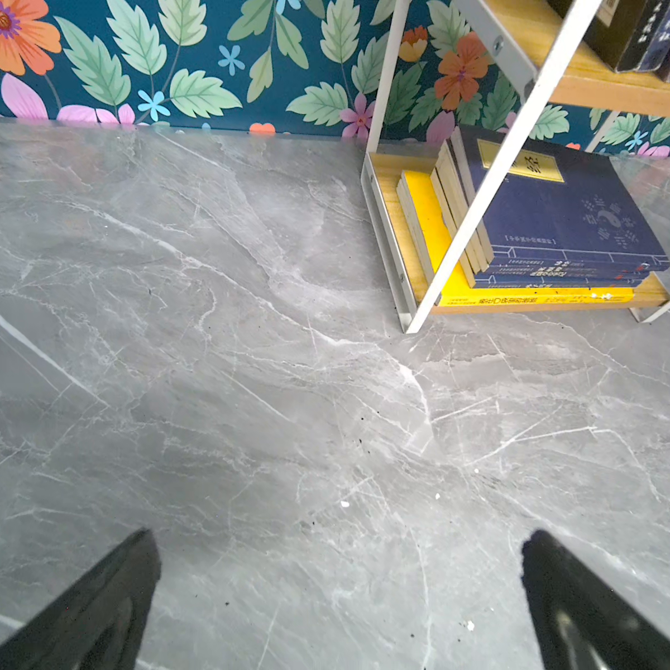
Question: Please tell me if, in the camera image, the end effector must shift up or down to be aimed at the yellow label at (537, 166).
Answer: up

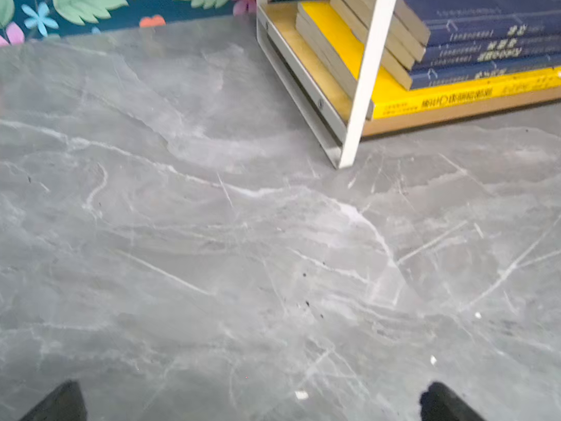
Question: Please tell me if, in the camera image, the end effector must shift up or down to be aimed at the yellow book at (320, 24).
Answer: up

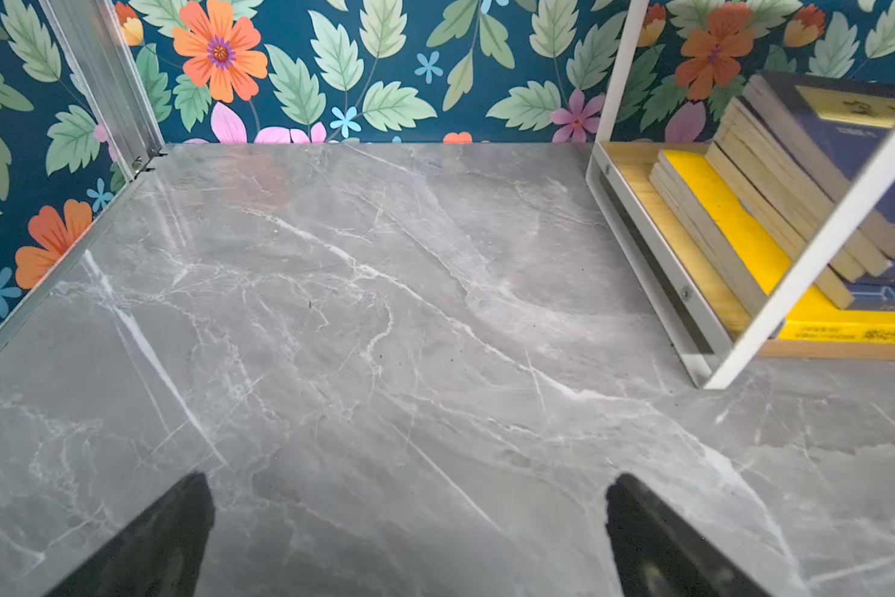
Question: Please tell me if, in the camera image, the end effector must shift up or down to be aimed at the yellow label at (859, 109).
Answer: up

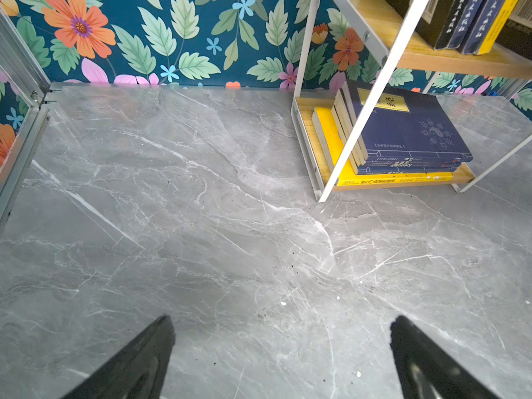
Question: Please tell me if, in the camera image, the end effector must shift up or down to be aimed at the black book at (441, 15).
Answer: up

